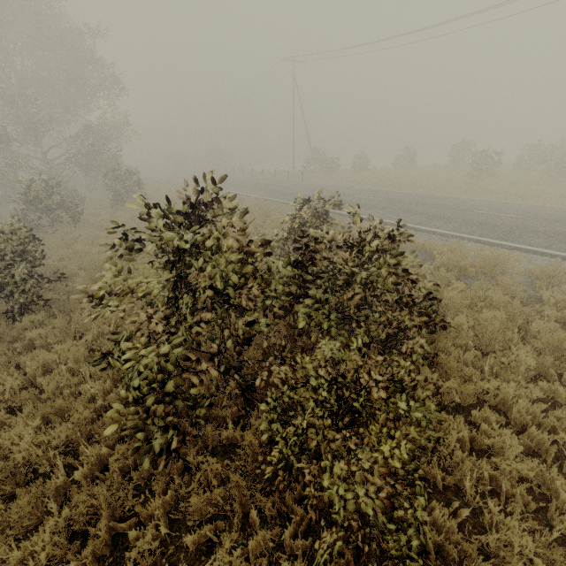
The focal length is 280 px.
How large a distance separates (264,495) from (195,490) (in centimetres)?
91

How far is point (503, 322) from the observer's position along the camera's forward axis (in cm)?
612

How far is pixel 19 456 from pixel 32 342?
4199mm

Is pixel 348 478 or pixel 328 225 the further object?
pixel 328 225

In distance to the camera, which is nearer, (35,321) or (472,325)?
(472,325)

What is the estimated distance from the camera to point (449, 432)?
4094 millimetres

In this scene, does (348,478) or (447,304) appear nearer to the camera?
(348,478)

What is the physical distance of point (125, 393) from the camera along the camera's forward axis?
3.45 meters

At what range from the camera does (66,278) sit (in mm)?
9422

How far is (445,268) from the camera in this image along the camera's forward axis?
8.10 meters

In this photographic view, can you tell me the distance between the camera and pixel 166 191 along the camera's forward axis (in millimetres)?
27125

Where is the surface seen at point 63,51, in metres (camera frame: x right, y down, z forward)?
(-17.40, -18.31, 22.41)

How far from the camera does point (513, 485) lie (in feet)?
11.7

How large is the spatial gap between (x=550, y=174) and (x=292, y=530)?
26.9 m

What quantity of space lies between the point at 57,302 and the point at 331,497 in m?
9.17

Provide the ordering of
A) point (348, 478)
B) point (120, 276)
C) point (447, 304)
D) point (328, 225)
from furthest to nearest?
point (328, 225), point (447, 304), point (120, 276), point (348, 478)

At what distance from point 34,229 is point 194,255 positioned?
1766cm

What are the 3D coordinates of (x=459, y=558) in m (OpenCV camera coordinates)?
(1.94, 3.03, 3.11)

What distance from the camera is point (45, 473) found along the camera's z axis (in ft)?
13.9

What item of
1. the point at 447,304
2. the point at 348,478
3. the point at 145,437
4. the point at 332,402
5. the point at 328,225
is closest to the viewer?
the point at 348,478

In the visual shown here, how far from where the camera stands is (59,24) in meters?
21.9
